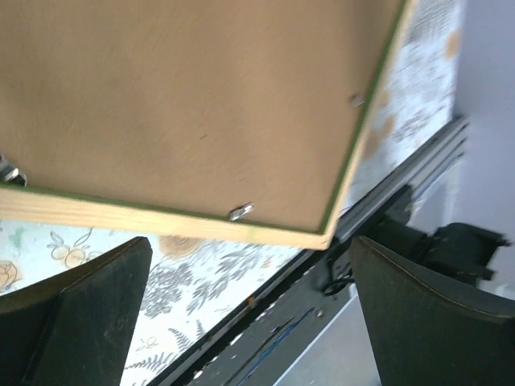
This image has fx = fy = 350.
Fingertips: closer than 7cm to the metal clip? no
